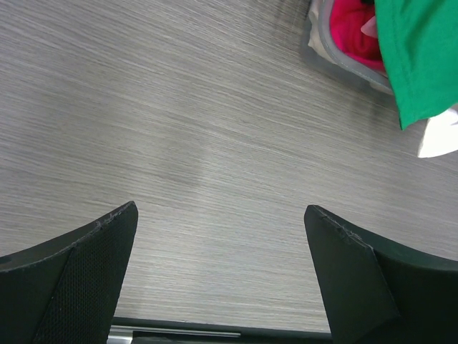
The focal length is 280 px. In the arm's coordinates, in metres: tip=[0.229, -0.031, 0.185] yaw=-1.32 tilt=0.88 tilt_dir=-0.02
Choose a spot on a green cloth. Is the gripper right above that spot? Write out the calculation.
Green cloth: at (417, 30)
Going straight down, the gripper lands at: (176, 184)
Error right in the image ~ 0.210 m
Error up in the image ~ 0.151 m
Image right, in the arm's axes = (cos(yaw), sin(yaw)) = (cos(-1.32), sin(-1.32)) = (0.248, -0.969)
Image up, in the arm's axes = (-sin(yaw), cos(yaw)) = (0.969, 0.248)
Move = error right * image right + error up * image up = 0.210 * (0.248, -0.969) + 0.151 * (0.969, 0.248) = (0.198, -0.166) m
Target = tip + move = (0.229, -0.031) + (0.198, -0.166) = (0.427, -0.197) m
Length of the move = sqrt(0.198**2 + (-0.166)**2) = 0.258 m
Lined up (within 0.02 m)? 0.258 >= 0.02, so no
